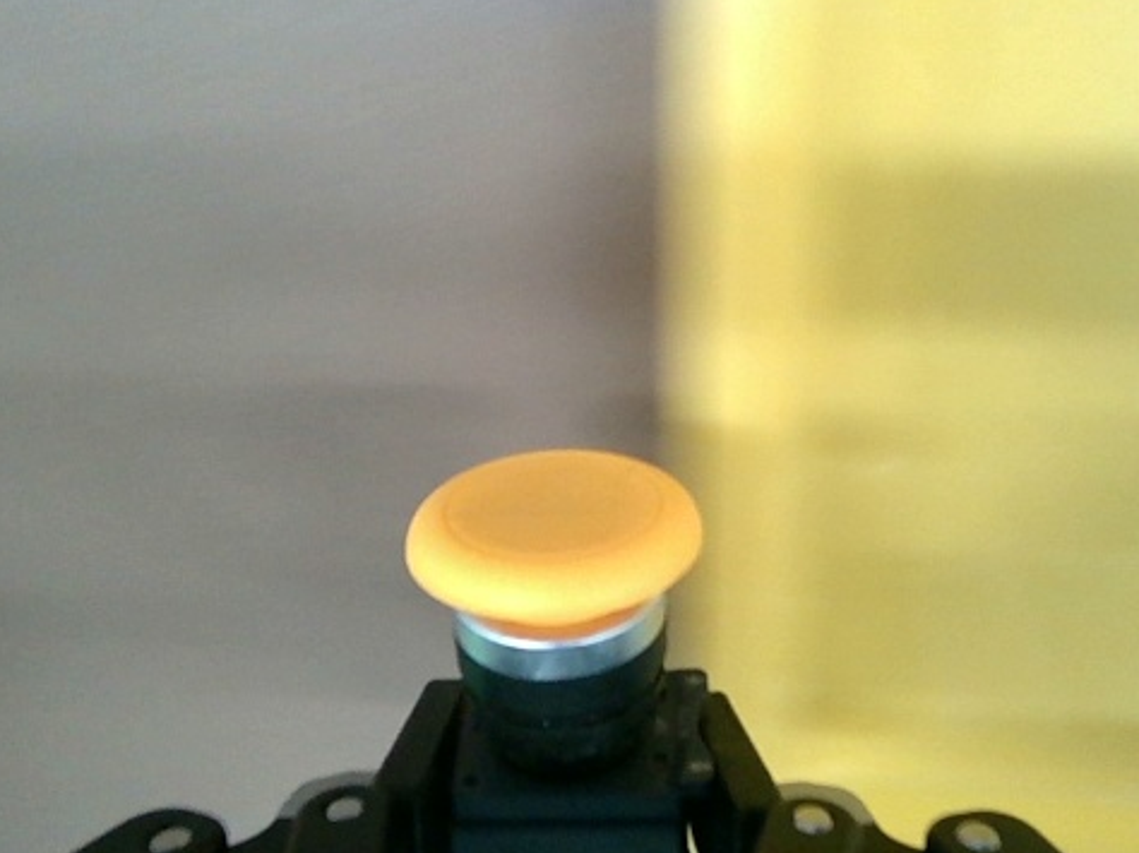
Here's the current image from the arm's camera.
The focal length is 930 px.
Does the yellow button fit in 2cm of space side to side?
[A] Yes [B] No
B
